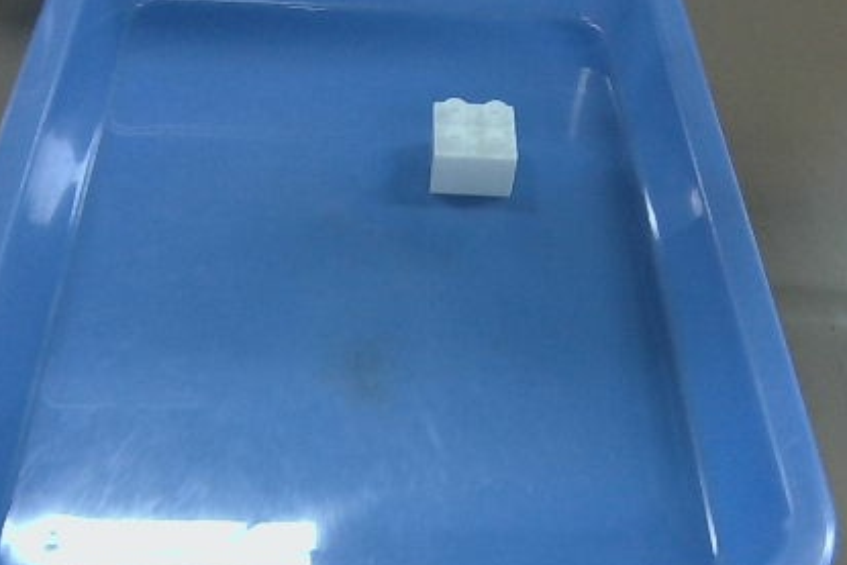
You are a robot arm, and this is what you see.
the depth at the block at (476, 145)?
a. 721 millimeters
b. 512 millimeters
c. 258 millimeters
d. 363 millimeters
d. 363 millimeters
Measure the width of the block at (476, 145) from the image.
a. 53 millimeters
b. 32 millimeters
b. 32 millimeters
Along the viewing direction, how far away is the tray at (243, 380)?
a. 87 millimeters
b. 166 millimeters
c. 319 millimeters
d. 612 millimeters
c. 319 millimeters
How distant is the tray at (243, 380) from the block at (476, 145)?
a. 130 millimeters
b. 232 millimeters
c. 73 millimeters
a. 130 millimeters
